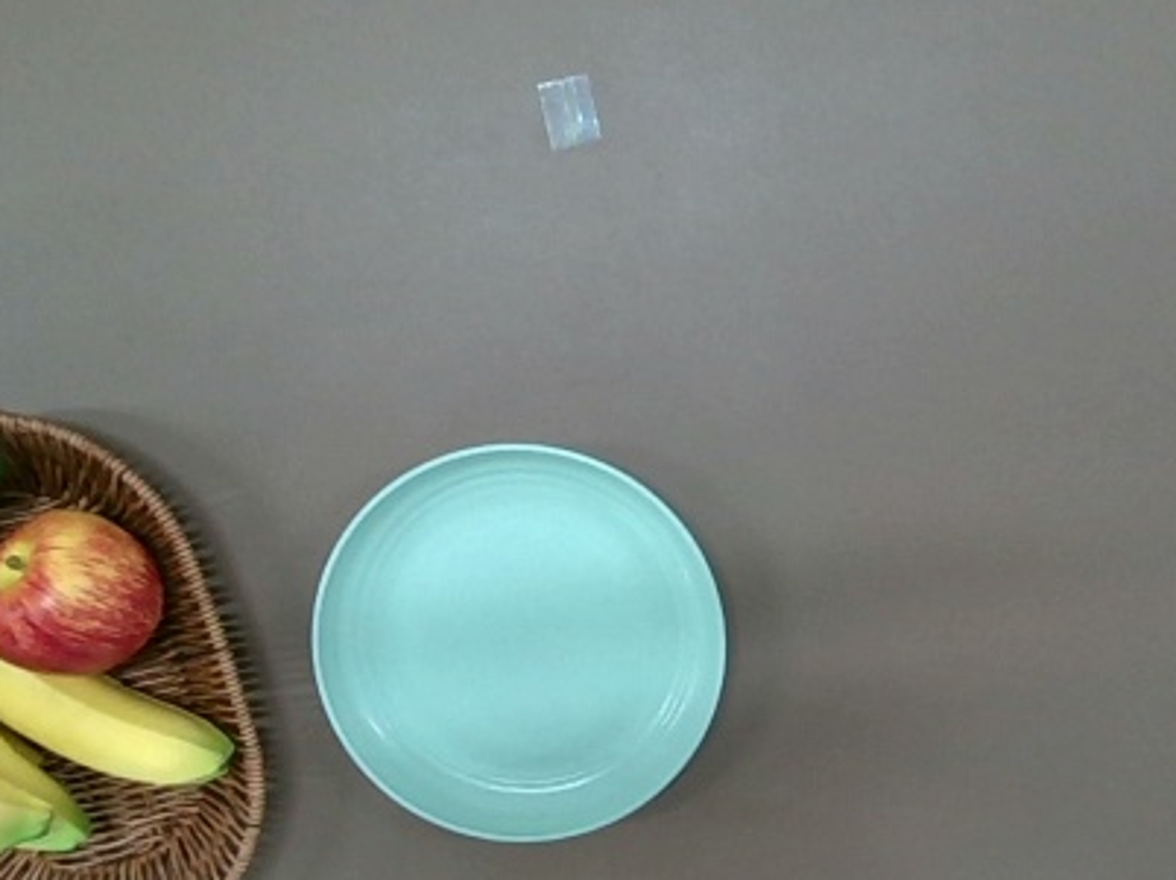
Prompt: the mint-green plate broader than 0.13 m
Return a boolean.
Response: True

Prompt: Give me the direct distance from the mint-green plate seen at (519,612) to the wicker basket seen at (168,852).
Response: 0.220 m.

